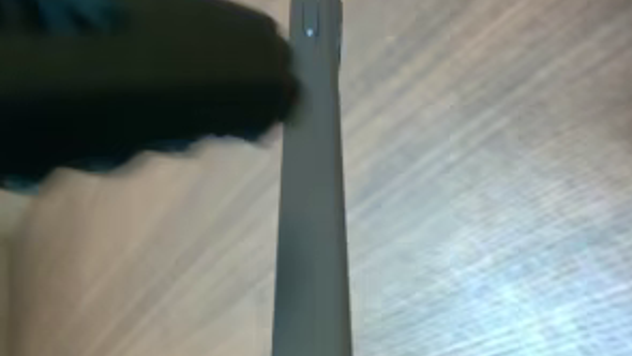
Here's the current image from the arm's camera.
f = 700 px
In camera coordinates, the surface at column 116, row 224 has a depth of 561 millimetres.
Between the surface at column 596, row 127 and the surface at column 468, row 65, the one more in the foreground is the surface at column 596, row 127.
Measured from the camera, the surface at column 397, row 331 is 266 millimetres away.
The camera sees the surface at column 613, row 352 at a depth of 191 millimetres.
